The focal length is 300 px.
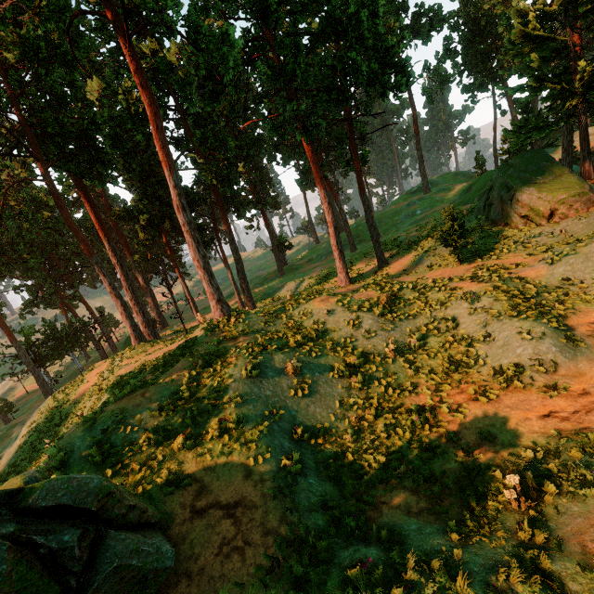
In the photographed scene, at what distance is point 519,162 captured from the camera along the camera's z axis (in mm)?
18750

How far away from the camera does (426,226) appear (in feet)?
95.2

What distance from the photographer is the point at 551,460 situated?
6.61m

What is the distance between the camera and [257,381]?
11.1 meters

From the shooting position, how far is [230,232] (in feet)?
84.1

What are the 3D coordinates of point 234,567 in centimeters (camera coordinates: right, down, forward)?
(-128, 551, 605)

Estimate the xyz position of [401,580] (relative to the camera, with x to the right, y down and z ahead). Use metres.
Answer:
(1.76, 4.78, 5.01)

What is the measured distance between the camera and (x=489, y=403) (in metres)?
9.09

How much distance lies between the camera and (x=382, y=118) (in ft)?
235

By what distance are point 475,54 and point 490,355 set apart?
2146 inches

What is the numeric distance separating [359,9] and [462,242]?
1552 centimetres

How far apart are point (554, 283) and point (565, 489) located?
947 cm

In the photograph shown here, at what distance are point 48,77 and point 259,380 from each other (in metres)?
25.0

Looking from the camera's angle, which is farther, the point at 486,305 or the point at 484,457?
the point at 486,305

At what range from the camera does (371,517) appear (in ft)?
23.1

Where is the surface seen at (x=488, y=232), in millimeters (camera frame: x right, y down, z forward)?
(12574, -4232, 19484)

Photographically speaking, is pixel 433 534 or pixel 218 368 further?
pixel 218 368

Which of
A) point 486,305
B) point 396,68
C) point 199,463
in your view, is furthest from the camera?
point 396,68

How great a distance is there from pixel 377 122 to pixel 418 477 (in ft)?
281

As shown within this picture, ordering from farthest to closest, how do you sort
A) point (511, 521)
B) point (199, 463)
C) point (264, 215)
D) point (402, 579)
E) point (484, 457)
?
point (264, 215) > point (199, 463) > point (484, 457) > point (511, 521) > point (402, 579)

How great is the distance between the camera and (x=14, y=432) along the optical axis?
3759 centimetres

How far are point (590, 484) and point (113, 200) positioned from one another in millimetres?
69117

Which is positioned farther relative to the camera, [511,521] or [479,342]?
[479,342]
